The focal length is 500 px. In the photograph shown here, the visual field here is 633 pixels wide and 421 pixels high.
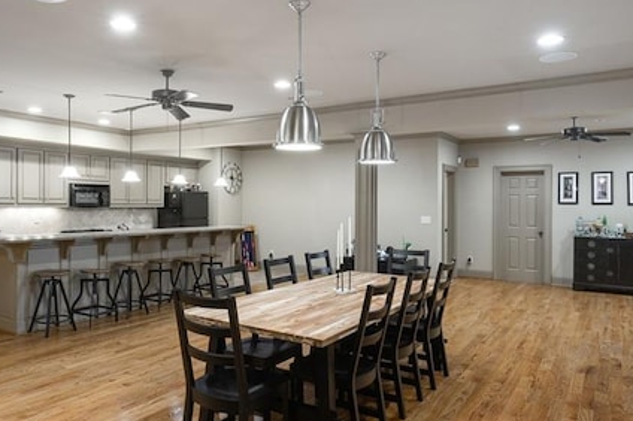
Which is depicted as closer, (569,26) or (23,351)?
(569,26)

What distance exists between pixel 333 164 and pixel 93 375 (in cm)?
649

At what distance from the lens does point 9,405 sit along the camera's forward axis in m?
3.22

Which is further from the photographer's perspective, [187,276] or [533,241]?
[533,241]

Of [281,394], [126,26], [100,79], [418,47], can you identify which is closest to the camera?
[281,394]

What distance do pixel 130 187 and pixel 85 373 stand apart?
5.26 meters

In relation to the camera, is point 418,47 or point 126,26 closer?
point 126,26

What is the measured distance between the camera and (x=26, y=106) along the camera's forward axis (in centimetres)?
624

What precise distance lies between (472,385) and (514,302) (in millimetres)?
3659

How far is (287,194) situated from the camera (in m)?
10.0

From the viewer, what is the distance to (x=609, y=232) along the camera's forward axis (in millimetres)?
8402

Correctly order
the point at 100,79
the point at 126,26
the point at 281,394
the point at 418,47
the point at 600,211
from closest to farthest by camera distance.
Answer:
the point at 281,394 < the point at 126,26 < the point at 418,47 < the point at 100,79 < the point at 600,211

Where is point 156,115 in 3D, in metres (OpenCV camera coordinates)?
(-2.29, -1.35, 6.92)

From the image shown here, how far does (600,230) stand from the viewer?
8392 millimetres

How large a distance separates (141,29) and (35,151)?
466 cm

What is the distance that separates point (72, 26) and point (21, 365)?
9.22 feet

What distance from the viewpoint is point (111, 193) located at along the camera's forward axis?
827cm

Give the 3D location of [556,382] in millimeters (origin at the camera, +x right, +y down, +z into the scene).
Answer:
(1829, 1331, 4088)

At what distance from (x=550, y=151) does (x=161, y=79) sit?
671cm

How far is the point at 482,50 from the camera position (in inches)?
163

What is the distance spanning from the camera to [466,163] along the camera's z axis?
31.1 ft

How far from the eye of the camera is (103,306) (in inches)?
218

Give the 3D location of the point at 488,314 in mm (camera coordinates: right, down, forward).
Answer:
(2102, 1282, 6457)
